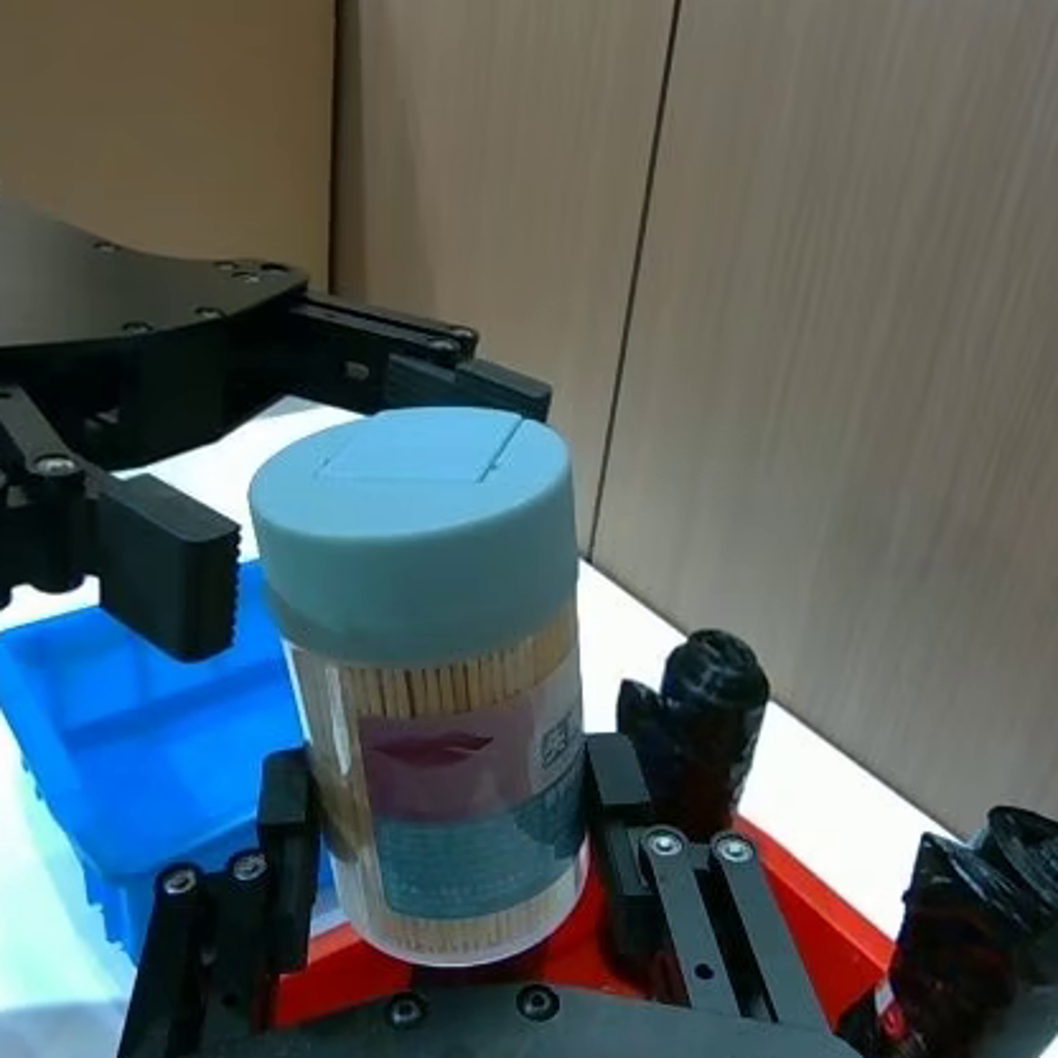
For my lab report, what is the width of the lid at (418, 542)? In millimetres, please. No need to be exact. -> 42mm.
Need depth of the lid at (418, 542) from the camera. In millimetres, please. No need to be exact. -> 121mm.
